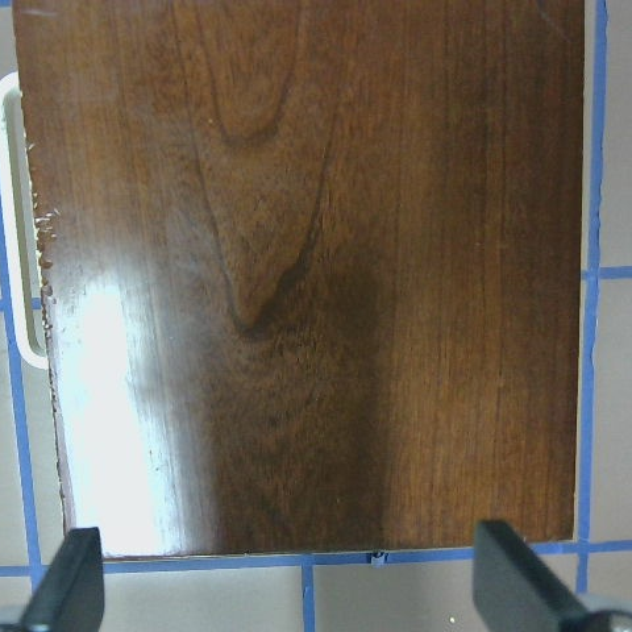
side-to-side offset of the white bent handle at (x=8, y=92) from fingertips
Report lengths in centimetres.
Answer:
The arm's lateral step to align the jaws with the white bent handle at (x=8, y=92) is 13.9 centimetres left.
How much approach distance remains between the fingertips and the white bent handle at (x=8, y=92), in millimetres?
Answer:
The forward offset of the white bent handle at (x=8, y=92) from the gripper's fingertips along the gripper's axis is 195 millimetres.
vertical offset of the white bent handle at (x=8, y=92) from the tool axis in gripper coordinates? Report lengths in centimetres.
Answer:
The TCP, moving up or down in the tool frame to center on the white bent handle at (x=8, y=92), needs to go 16.1 centimetres up.
